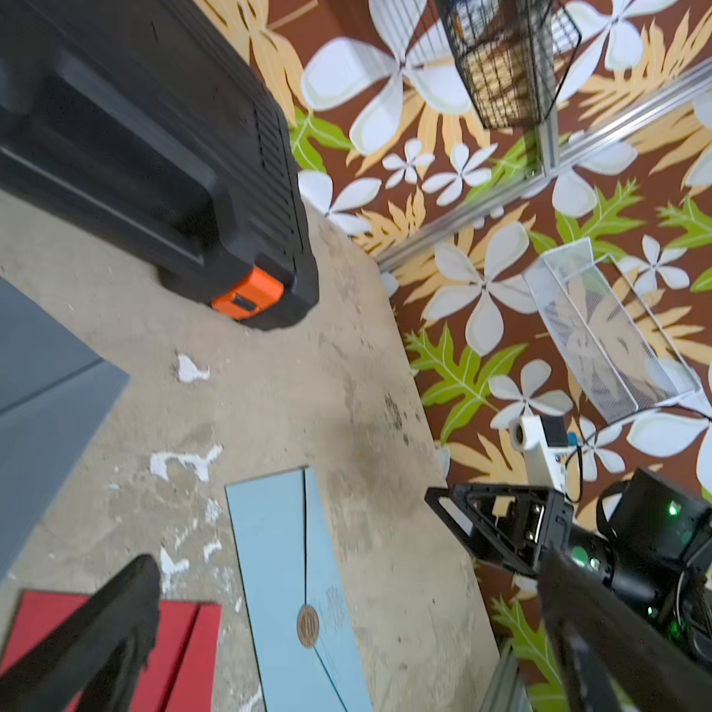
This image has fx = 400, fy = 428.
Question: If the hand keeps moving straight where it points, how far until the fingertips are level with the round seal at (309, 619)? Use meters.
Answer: Approximately 0.128 meters

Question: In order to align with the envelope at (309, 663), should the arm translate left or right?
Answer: Left

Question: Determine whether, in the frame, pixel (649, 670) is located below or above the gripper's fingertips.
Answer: Below

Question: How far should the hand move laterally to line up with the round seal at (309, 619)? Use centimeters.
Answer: 3.6 centimeters to the left

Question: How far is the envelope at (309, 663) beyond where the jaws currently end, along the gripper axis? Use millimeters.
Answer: Approximately 104 millimeters

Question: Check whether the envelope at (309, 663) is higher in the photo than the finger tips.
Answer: No

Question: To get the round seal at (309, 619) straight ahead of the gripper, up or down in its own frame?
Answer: Down

